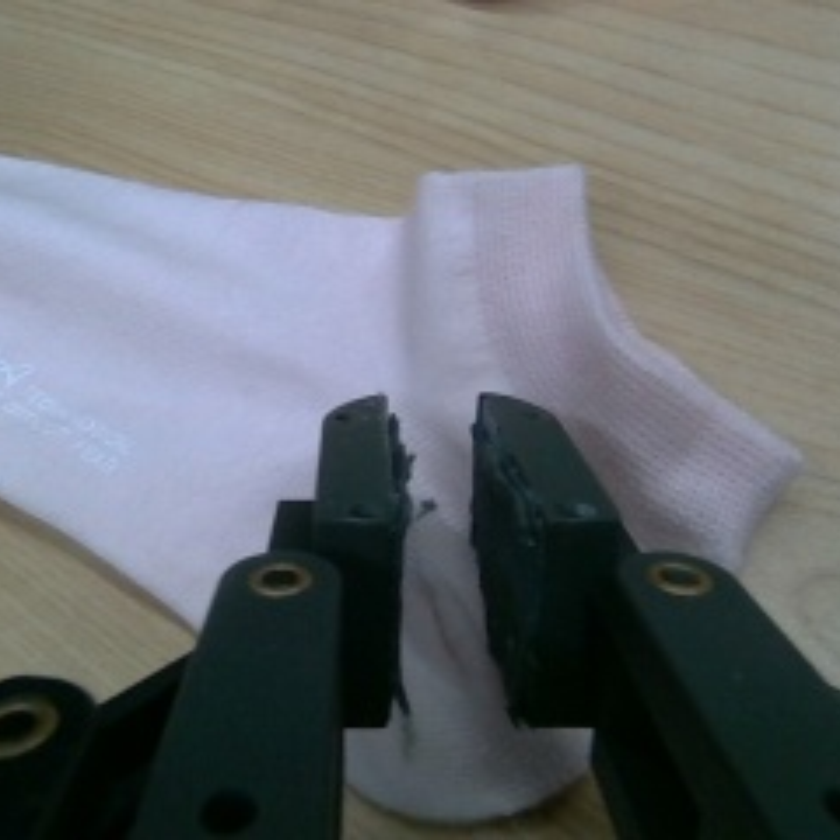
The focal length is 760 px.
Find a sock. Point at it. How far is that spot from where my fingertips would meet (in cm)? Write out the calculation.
Where the fingertips would meet: at (433, 463), depth ≈ 11.2 cm
Sock: at (103, 334), depth ≈ 13.2 cm
Forward = object depth − fingertip depth = 13.2 − 11.2 = 2.0 cm
Right of the fingertips ≈ -5.6 cm
Down from the fingertips ≈ -2.1 cm
Distance = √(forward² + right² + down²) = √(2.0² + (-5.6)² + (-2.1)²) = 6.3 cm
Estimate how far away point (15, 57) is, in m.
0.20
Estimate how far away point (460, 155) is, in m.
0.15
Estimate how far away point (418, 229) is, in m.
0.12
